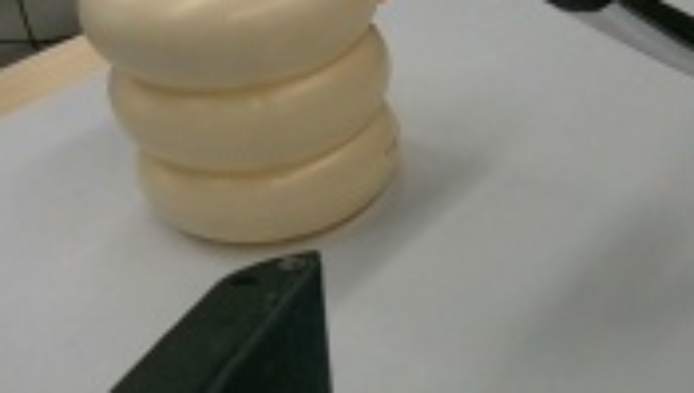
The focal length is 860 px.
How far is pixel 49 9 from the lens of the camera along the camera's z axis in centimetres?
231.4

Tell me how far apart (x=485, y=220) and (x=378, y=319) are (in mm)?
66

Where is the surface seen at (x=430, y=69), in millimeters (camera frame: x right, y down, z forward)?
(44, -65, 448)

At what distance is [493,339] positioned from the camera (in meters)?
0.282

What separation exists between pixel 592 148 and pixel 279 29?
0.502 feet

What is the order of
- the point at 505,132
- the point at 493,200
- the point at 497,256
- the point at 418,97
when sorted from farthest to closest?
the point at 418,97, the point at 505,132, the point at 493,200, the point at 497,256

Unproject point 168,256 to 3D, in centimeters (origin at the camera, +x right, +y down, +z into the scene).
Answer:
(-6.4, 2.3, 34.6)

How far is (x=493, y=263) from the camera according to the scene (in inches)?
12.36

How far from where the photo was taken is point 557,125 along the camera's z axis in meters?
0.389

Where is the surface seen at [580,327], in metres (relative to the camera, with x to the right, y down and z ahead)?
(0.078, 0.044, 0.280)

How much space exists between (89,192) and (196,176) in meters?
0.081

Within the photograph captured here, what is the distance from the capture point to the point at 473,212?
342 mm

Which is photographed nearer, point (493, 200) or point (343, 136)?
point (343, 136)

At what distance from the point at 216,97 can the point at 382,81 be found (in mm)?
62

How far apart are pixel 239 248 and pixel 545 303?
11.9 centimetres

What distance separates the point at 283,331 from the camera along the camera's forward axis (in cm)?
8.8

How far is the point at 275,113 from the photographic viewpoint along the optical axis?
12.00 inches

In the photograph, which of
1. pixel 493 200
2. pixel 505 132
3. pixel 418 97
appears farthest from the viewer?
pixel 418 97

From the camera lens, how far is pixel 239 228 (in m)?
0.329

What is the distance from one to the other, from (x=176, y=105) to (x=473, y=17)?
0.778ft

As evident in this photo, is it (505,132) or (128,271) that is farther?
(505,132)

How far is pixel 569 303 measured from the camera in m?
0.291
